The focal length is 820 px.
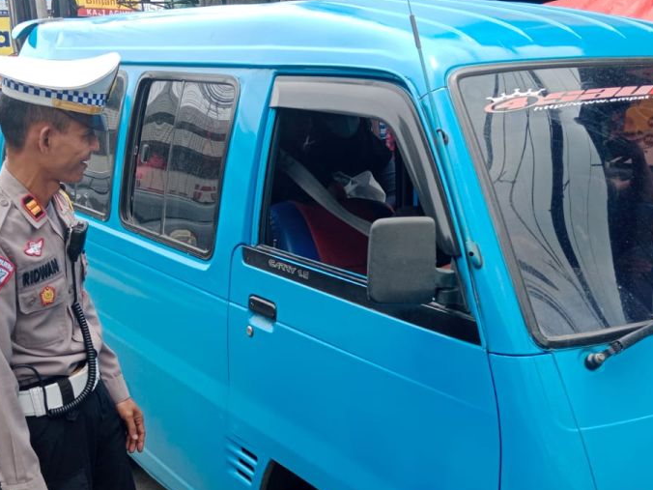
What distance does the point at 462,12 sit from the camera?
2.62 m

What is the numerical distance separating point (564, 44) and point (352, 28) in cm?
63

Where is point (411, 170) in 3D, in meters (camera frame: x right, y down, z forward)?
(0.23, -0.20, 2.21)

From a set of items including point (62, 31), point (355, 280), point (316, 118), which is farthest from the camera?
point (62, 31)

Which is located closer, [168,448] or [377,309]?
[377,309]

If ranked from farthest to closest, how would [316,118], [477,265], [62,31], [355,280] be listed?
[62,31], [316,118], [355,280], [477,265]

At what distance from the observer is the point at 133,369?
138 inches

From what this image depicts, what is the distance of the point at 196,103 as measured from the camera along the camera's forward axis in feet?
10.2

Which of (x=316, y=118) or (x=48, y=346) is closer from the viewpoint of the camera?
(x=48, y=346)

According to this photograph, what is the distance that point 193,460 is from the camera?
10.3ft

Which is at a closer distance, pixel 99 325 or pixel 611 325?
pixel 611 325

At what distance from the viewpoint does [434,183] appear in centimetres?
212

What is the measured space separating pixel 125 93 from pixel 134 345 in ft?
3.57

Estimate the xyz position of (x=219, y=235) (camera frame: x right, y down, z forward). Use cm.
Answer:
(-37, -3, 287)

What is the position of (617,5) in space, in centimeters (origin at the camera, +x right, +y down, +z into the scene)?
(209, -172, 603)

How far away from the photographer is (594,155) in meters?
2.26

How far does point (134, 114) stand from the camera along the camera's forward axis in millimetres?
3494

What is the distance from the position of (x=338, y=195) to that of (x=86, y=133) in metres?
1.14

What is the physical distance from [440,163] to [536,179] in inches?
10.2

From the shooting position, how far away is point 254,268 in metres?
2.69

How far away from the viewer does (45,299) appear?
7.15 ft

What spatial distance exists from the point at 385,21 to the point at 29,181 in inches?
44.0

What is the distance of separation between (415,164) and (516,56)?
0.46 meters
